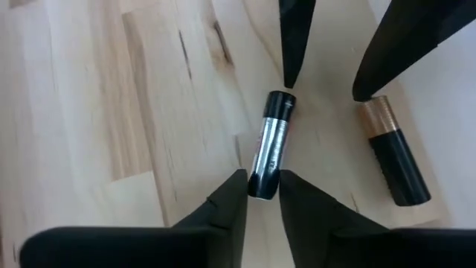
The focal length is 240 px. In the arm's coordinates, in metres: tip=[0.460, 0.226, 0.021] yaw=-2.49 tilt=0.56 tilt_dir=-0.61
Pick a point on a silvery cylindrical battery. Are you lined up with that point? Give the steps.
Silvery cylindrical battery: at (263, 182)
Where the gripper would land: (262, 178)
Gap right in the image ~ 0.001 m
Gap up in the image ~ -0.002 m
Image right, in the arm's axes = (cos(yaw), sin(yaw)) = (cos(-2.49), sin(-2.49)) = (-0.795, -0.606)
Image up, in the arm's axes = (-sin(yaw), cos(yaw)) = (0.606, -0.795)
Move = gap right * image right + gap up * image up = 0.001 * (-0.795, -0.606) + (-0.002) * (0.606, -0.795) = (-0.002, 0.001) m
Goal = tip + move = (0.460, 0.226) + (-0.002, 0.001) = (0.458, 0.227) m
Length of the move = sqrt((-0.002)**2 + 0.001**2) = 0.002 m
Lined up (within 0.02 m)? 0.002 < 0.02, so yes
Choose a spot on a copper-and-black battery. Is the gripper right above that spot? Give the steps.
Copper-and-black battery: at (407, 186)
Where the gripper would land: (262, 178)
Gap right in the image ~ 0.061 m
Gap up in the image ~ -0.004 m
Image right, in the arm's axes = (cos(yaw), sin(yaw)) = (cos(-2.49), sin(-2.49)) = (-0.795, -0.606)
Image up, in the arm's axes = (-sin(yaw), cos(yaw)) = (0.606, -0.795)
Move = gap right * image right + gap up * image up = 0.061 * (-0.795, -0.606) + (-0.004) * (0.606, -0.795) = (-0.051, -0.034) m
Goal = tip + move = (0.460, 0.226) + (-0.051, -0.034) = (0.409, 0.192) m
Length of the move = sqrt((-0.051)**2 + (-0.034)**2) = 0.061 m
Lined up (within 0.02 m)? 0.061 >= 0.02, so no
